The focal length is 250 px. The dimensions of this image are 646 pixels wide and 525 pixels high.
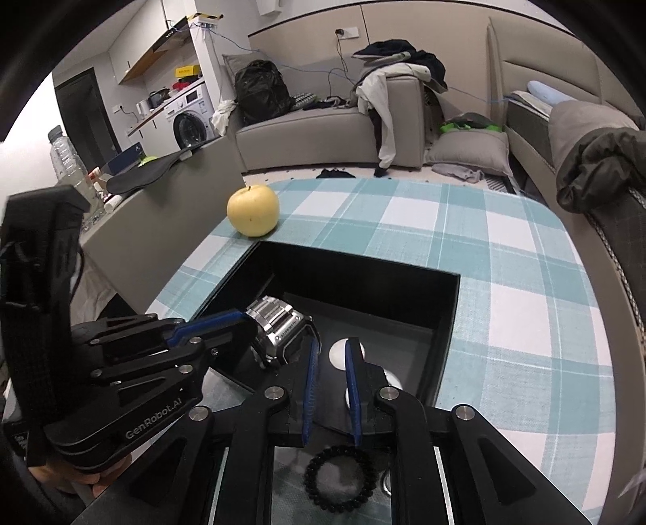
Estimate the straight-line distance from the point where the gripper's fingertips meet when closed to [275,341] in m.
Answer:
0.04

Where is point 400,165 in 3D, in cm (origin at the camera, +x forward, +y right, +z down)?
(116.8, 36.5, -60.0)

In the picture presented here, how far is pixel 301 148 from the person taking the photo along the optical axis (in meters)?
1.29

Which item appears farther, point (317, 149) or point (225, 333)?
point (317, 149)

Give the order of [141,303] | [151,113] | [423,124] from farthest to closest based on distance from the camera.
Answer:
[151,113] > [423,124] > [141,303]

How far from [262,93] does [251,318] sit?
5.198ft

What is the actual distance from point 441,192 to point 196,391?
403 mm

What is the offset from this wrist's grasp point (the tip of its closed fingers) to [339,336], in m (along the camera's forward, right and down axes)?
(0.088, 0.007, 0.014)

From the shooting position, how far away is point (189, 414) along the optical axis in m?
0.06

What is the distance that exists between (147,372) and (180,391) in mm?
19

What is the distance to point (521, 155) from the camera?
0.87m

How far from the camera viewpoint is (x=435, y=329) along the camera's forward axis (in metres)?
0.20

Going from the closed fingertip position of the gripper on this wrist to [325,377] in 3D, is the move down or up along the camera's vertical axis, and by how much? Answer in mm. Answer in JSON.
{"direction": "down", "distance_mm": 42}

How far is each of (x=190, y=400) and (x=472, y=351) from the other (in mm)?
206

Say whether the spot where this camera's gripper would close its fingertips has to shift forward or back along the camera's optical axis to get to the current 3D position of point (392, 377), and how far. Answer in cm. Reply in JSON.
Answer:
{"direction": "forward", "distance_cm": 4.8}

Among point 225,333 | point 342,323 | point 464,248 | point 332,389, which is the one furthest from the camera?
point 464,248

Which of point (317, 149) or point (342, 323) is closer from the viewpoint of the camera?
point (342, 323)

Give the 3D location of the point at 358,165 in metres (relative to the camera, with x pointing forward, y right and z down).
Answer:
(1.298, 0.157, -0.646)

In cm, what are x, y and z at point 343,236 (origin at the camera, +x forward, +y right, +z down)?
(31.7, 1.7, -5.7)

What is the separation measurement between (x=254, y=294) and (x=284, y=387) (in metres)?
0.15

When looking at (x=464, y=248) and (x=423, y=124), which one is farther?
(x=423, y=124)

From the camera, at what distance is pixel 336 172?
1275 mm

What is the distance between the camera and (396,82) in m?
0.84

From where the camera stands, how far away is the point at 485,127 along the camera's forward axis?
3.419 ft

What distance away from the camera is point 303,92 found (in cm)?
142.8

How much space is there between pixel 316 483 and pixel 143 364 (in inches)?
5.45

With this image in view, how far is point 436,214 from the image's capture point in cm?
31.8
